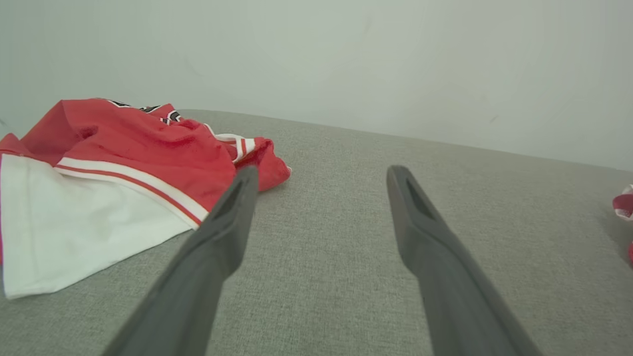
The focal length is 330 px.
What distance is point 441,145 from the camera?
0.437m

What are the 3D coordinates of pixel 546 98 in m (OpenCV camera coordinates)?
(0.407, -0.140, 0.556)

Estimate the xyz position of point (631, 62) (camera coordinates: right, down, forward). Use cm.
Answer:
(53.4, -19.3, 51.1)

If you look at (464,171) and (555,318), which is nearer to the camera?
(555,318)

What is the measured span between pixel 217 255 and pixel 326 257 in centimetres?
17.4

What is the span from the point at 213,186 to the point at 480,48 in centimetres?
49.3

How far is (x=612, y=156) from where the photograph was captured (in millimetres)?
602

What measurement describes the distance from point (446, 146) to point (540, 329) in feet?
0.870

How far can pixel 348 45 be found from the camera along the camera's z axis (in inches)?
21.12

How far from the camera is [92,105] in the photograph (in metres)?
0.279

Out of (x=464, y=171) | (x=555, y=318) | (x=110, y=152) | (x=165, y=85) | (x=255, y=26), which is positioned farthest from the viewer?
(x=165, y=85)

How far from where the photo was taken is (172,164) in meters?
0.269

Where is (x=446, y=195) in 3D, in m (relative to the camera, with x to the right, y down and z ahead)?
(0.128, 0.017, 0.323)

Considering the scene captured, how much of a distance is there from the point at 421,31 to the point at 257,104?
0.317 m

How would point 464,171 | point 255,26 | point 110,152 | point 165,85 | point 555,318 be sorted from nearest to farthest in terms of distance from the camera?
point 555,318 < point 110,152 < point 464,171 < point 255,26 < point 165,85

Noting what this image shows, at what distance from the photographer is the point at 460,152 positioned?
1.406 feet

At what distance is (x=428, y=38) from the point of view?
20.45 inches

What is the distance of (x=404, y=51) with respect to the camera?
0.534m

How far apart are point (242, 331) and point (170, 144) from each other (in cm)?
16.3

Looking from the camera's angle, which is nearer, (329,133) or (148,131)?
(148,131)

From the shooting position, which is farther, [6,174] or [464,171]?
[464,171]

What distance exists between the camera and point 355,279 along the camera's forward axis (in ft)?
0.771

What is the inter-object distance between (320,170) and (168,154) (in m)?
0.146
